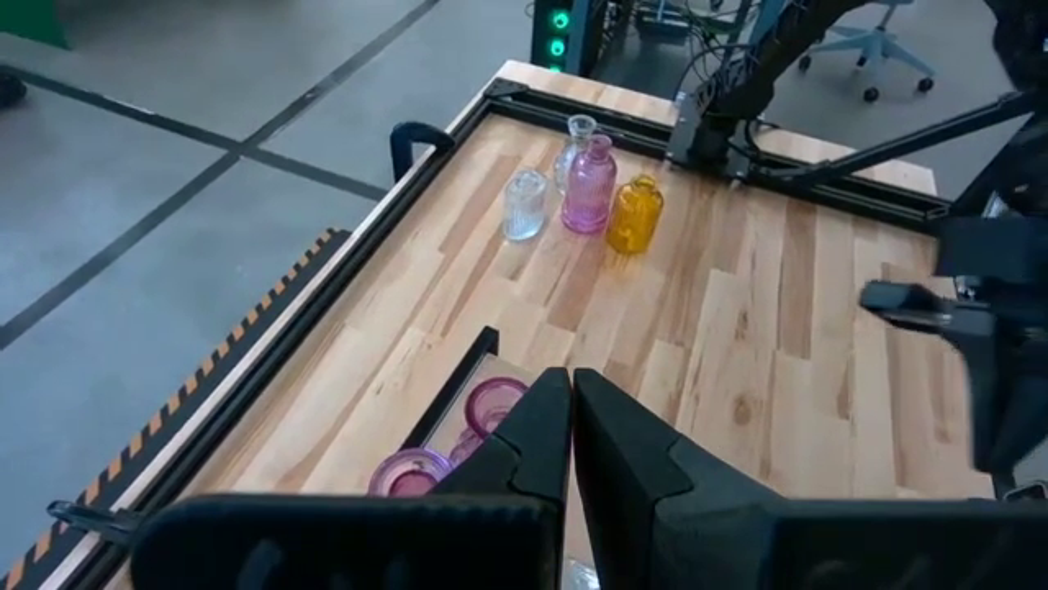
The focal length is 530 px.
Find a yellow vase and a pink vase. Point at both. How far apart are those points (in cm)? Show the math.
Yellow vase: pixel (639, 197), depth ≈ 65.6 cm
Pink vase: pixel (591, 174), depth ≈ 66.6 cm
Gap across the image ≈ 6.5 cm
Depth gap = 66.6 − 65.6 = 1.0 cm
Distance = √(gap across the image² + depth gap²) = √(6.5² + 1.0²) = 6.6 cm
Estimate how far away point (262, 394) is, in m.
0.543
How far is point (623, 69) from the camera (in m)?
2.526
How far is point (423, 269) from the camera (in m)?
0.666
